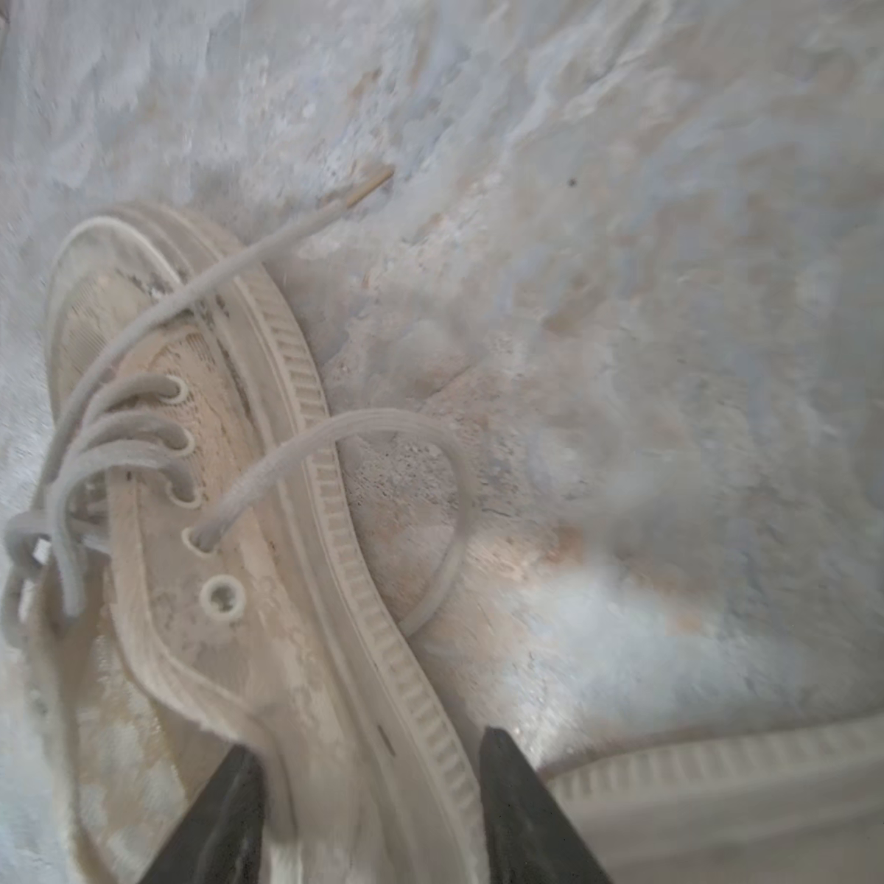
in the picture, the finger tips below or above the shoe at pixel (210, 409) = below
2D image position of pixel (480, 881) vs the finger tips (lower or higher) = lower
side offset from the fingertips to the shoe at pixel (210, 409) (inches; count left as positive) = +2.0
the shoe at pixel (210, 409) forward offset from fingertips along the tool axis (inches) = 3.0
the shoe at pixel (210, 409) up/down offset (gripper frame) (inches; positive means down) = -1.4
